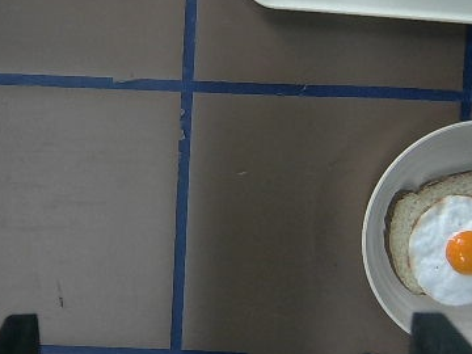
If the gripper needs to retreat from the fried egg at (464, 240), does it go right or left from the camera's viewpoint? Return JSON.
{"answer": "left"}
If the fried egg at (464, 240) were pushed a little toward the right edge of the frame, would it get farther from the centre? Return JSON.
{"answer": "yes"}
